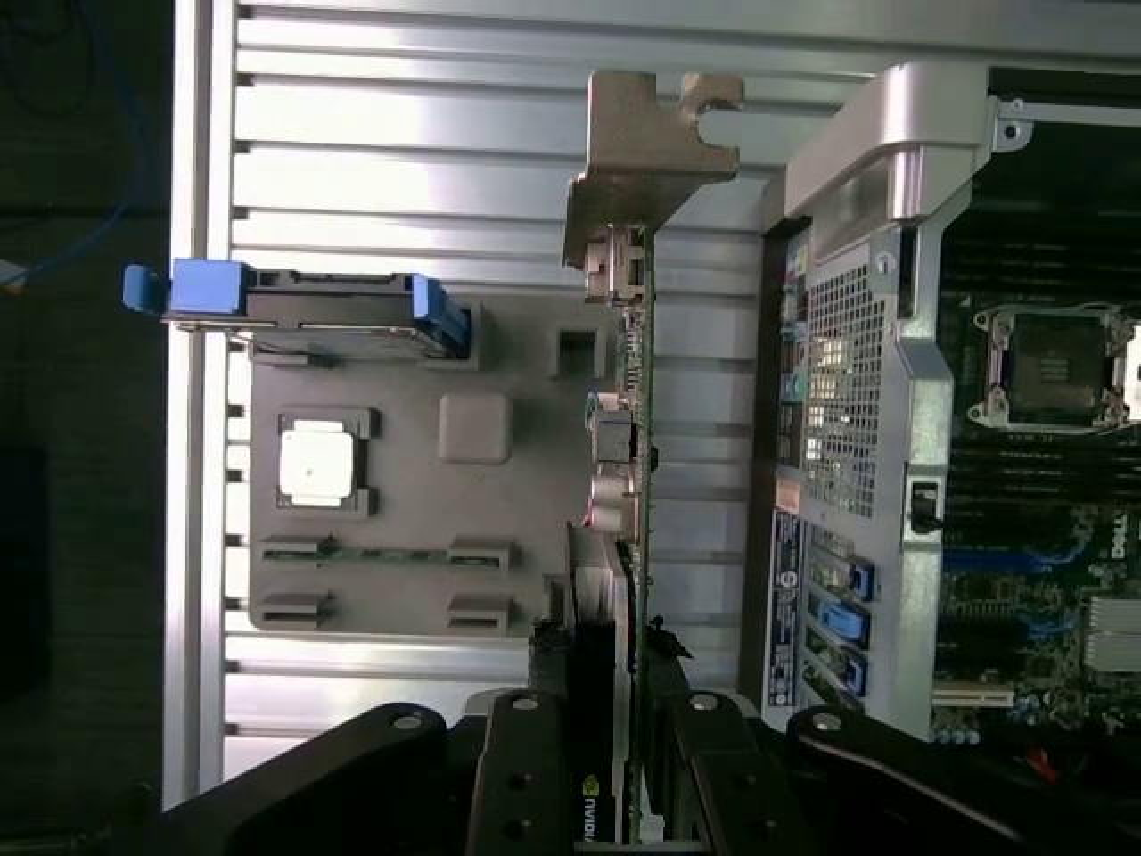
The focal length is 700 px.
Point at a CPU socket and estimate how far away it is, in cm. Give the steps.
Location: (1063, 366)
Edges: (1054, 309), (1054, 432)
Apparent size = 432 − 309 = 123 px
True size ≈ 7.4 cm
Depth = focal length × true size / apparent size = 700 × 7.4 / 123 = 42.1 cm
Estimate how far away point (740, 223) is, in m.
0.430
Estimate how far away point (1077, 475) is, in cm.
42.0
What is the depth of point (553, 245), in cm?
42.9
